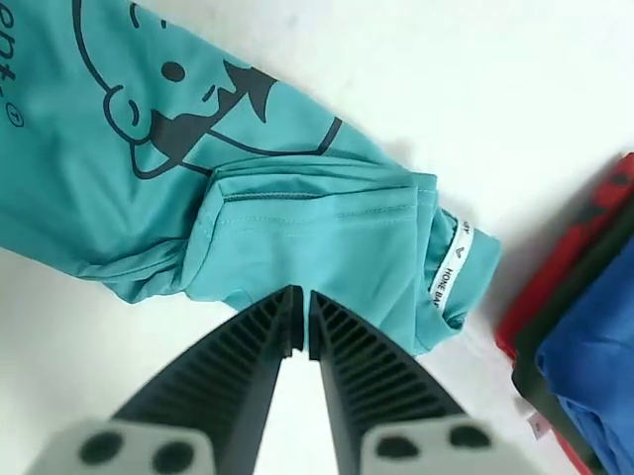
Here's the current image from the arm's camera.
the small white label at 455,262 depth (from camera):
23.8 centimeters
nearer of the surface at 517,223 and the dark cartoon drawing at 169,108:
The dark cartoon drawing at 169,108
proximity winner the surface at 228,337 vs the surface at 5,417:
The surface at 228,337
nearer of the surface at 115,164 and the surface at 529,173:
The surface at 115,164
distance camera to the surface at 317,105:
22.9 centimeters
